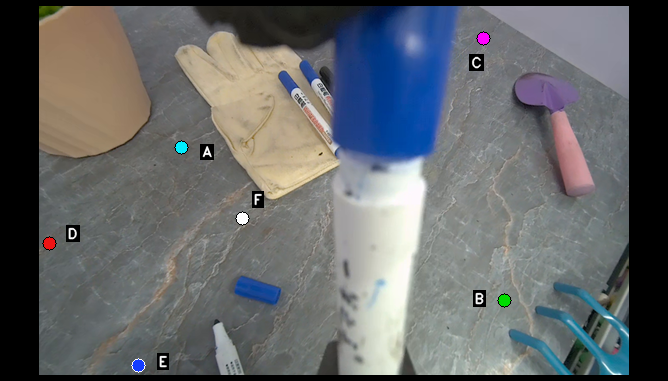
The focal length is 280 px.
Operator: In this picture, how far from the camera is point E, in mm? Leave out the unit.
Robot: 214
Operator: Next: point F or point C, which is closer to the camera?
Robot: point F
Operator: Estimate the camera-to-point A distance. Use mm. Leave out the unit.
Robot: 313
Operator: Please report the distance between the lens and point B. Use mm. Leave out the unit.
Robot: 238
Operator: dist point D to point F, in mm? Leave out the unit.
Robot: 154
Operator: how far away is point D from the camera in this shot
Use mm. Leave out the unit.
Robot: 258
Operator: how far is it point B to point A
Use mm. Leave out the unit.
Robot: 347
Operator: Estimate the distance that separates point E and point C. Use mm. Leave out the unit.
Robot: 566
